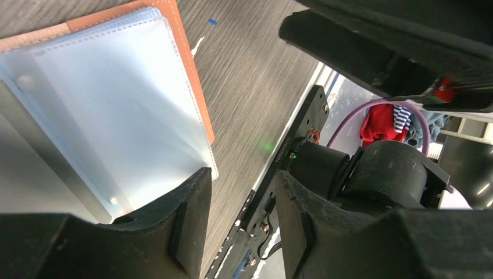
Q: How far apart are the jaw tips and the card holder at (98, 81)?
A: Approximately 86 mm.
